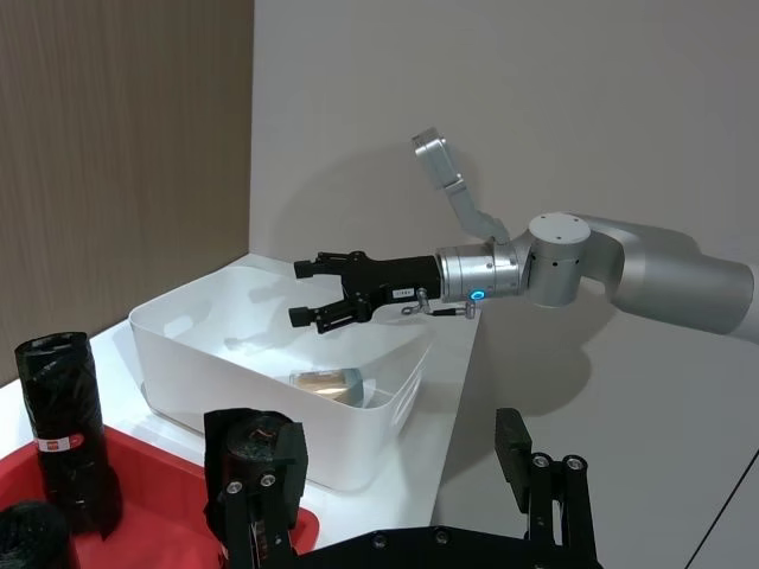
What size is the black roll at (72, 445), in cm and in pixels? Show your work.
Real size ≈ 15.5 cm
Edges: (49, 336), (91, 529)
Apparent size = √((91 - 49)² + (529 - 336)²) = 198 px
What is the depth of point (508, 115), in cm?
70.8
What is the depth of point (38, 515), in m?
0.22
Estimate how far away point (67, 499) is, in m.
0.35
